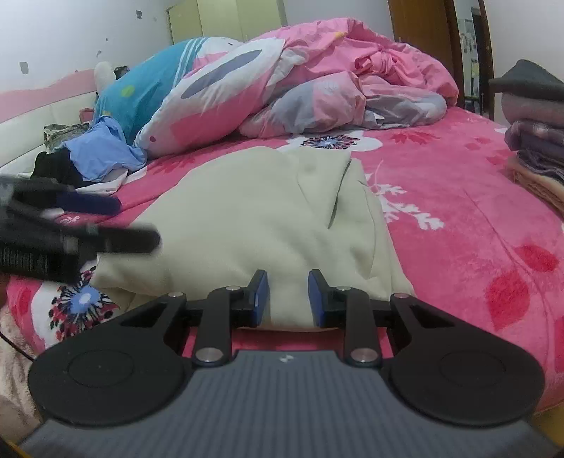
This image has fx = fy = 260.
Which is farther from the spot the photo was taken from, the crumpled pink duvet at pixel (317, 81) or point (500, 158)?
the crumpled pink duvet at pixel (317, 81)
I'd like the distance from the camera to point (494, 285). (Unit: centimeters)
approx. 15.5 centimeters
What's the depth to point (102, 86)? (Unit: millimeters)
approx. 1024 millimeters
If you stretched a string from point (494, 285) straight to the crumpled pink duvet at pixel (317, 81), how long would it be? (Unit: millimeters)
approx. 612 millimeters
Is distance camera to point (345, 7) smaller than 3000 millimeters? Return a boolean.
true
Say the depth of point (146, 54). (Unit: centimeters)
approx. 168.4 centimeters
